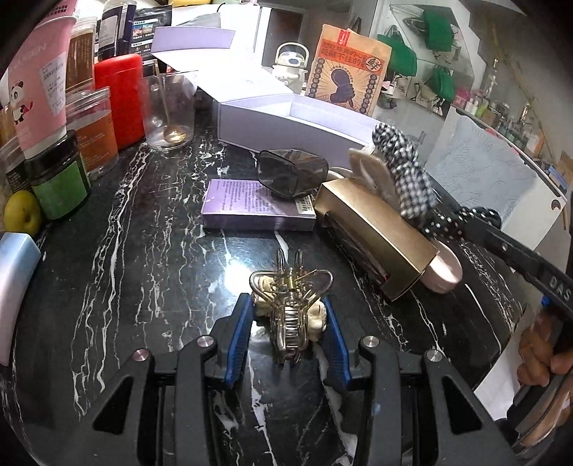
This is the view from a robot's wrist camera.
> At which pixel can you see the black marble table, and how far away, in cm?
x=143, y=251, 14.0 centimeters
> distance camera the spot at pixel x=177, y=194
Use cm. Tell me briefly.
From where the picture was taken, the spot at pixel x=177, y=194 is about 19.1 centimeters away.
> Depth of the gold box from the viewer, in cm? Tell me briefly.
The gold box sits 13.7 centimeters from the camera.
